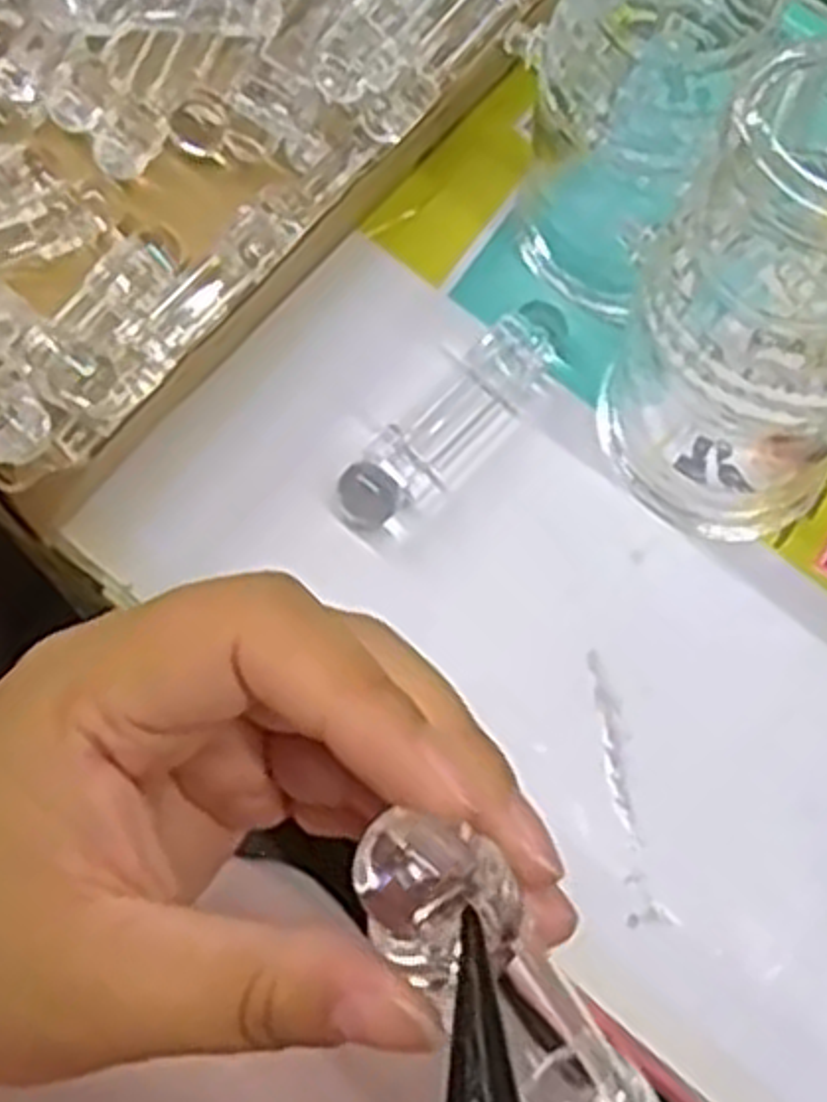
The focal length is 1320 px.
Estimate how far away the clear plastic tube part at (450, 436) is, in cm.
43.1
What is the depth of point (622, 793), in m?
0.397
